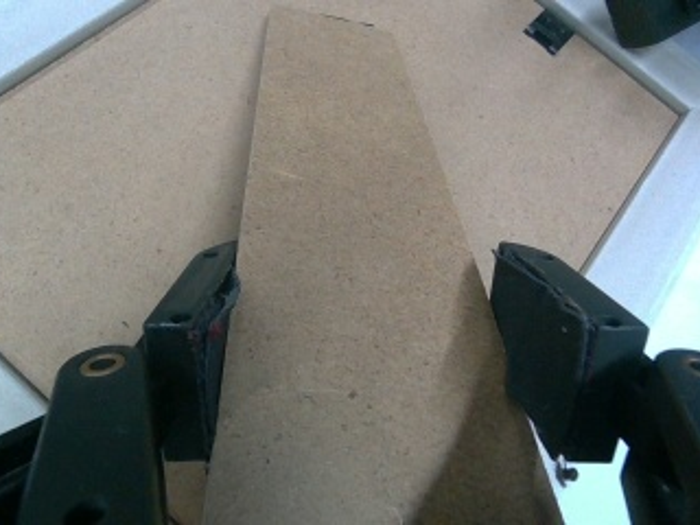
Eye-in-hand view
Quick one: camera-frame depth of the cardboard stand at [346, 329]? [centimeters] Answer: It's about 8.5 cm away.
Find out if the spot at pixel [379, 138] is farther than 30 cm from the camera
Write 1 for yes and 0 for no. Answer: 0
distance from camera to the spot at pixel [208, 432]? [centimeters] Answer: 7.4 cm or so.
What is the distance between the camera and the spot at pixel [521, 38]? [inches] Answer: Roughly 8.4 in from the viewpoint.
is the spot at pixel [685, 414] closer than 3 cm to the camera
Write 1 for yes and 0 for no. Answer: 0
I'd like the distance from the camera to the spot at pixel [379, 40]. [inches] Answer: It's 7.3 in away.
